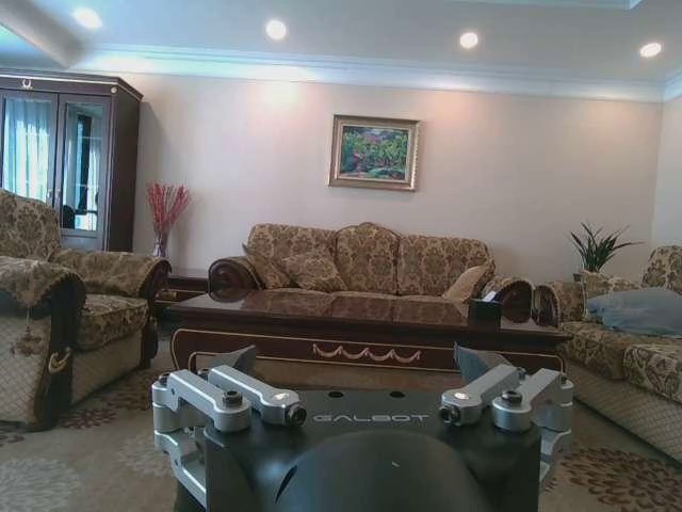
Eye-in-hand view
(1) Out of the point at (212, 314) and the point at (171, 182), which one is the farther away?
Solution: The point at (171, 182).
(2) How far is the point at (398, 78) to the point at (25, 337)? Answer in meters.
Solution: 3.43 metres.
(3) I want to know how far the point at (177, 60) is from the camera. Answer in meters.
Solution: 3.80 metres.
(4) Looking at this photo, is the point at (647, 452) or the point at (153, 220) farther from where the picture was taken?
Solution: The point at (153, 220).
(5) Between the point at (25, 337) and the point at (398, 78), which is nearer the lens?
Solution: The point at (25, 337).
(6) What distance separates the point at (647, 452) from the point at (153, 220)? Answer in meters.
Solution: 3.68 metres.
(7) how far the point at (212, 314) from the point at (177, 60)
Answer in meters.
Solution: 3.06 metres.
